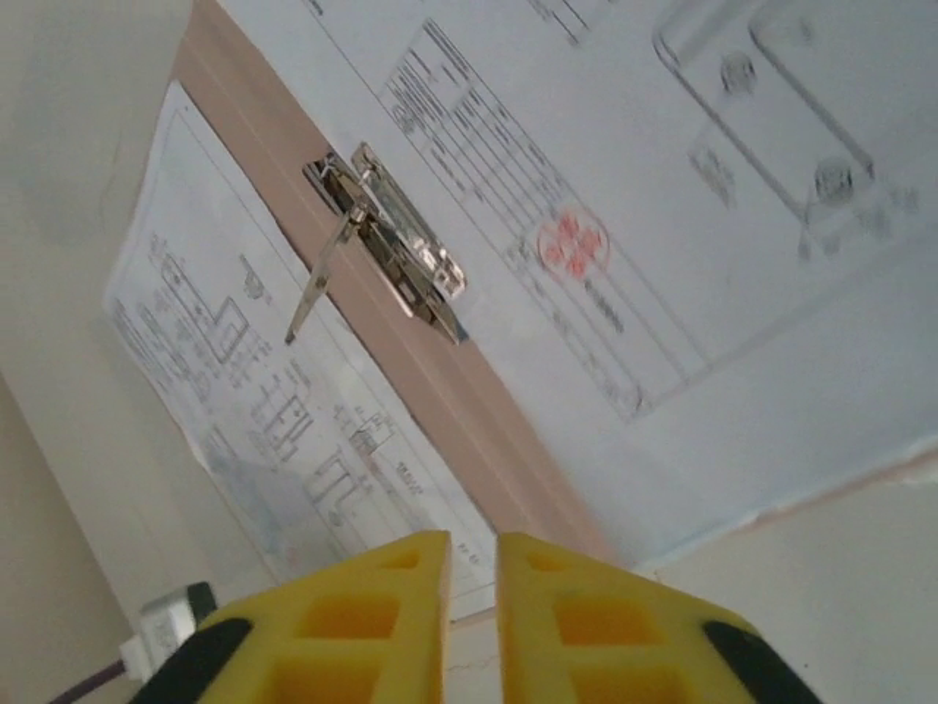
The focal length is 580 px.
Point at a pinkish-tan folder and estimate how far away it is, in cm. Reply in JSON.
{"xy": [447, 385], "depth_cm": 24.0}
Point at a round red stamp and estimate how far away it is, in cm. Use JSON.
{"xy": [575, 238], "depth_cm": 18.6}
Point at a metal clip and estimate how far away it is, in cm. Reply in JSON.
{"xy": [418, 270], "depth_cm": 23.0}
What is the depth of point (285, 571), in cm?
38.3
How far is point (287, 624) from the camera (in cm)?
6.3
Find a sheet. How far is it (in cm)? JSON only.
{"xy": [301, 431], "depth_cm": 31.7}
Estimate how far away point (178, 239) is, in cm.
33.0
